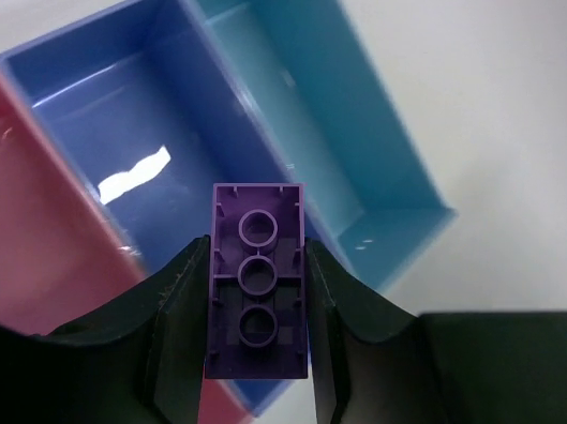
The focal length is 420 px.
Query: Distance from pixel (547, 38) to the light blue bin at pixel (327, 120)?
A: 18.9 centimeters
B: 29.3 centimeters
Result: B
Query: Pixel (547, 38) — depth?
A: 24.4 centimeters
B: 40.3 centimeters
Result: B
Query: How far away does the light blue bin at pixel (327, 120) sit from the point where this was shot?
A: 51.7 centimeters
B: 26.0 centimeters
C: 13.0 centimeters
Result: B
Query: Give me the range from the camera to the purple brick at pixel (257, 292).
A: 19.6 centimeters
B: 13.2 centimeters
C: 29.2 centimeters
Result: B
Query: How far does pixel (516, 26) lie from the point of view of this shot?
A: 21.5 centimeters
B: 38.0 centimeters
Result: B
